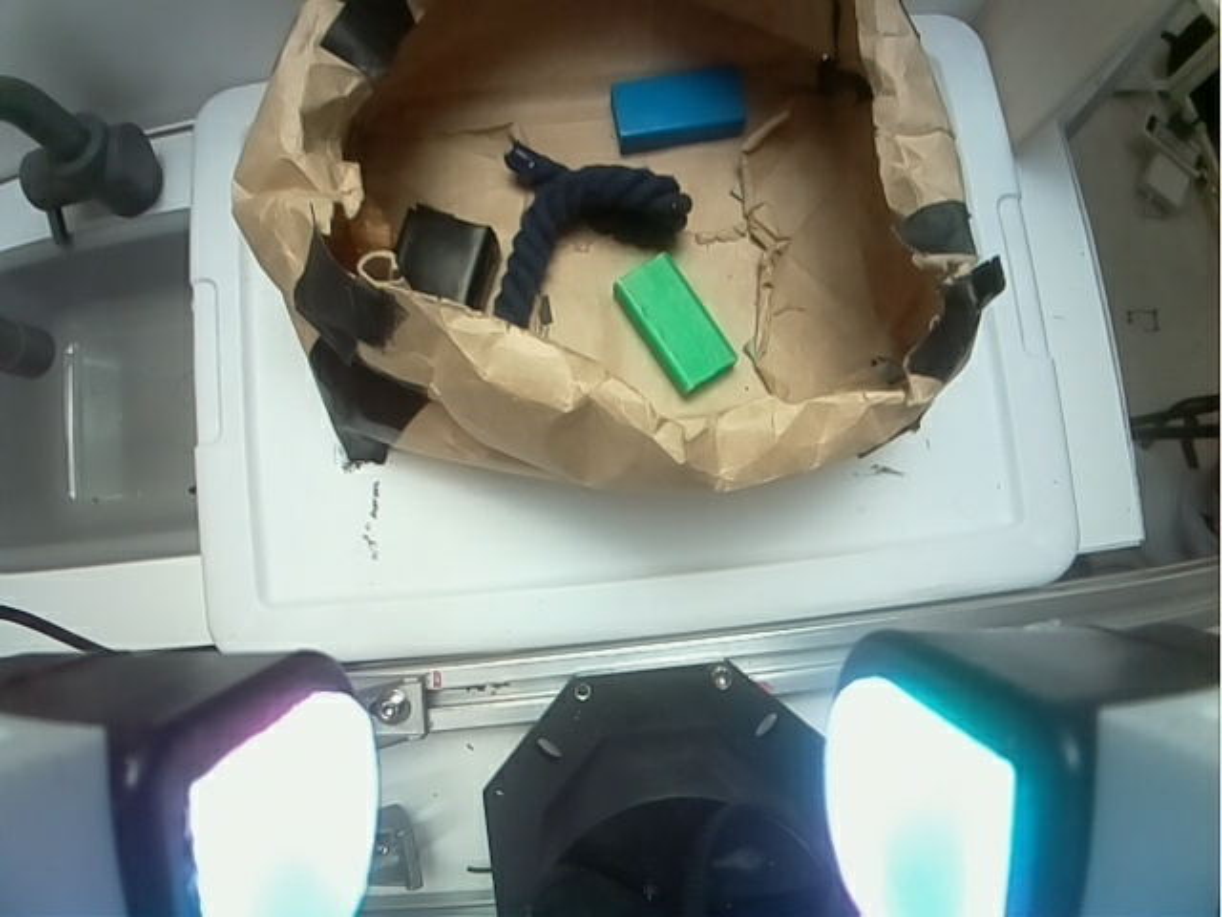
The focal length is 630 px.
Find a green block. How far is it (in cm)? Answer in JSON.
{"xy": [673, 321], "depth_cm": 28.5}
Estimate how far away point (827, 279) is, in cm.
29.4
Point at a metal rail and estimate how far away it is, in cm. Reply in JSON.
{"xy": [499, 698], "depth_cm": 28.8}
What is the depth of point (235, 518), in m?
0.30
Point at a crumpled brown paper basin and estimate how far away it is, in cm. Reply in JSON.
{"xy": [575, 409], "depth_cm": 17.9}
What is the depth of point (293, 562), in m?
0.30
